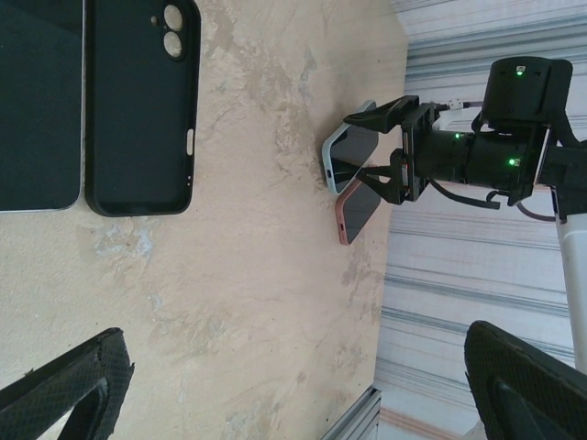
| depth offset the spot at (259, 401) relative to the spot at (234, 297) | 2.0 inches |
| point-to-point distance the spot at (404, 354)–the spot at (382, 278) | 7.8 inches |
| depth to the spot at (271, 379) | 15.7 inches |
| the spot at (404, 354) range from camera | 30.2 inches |
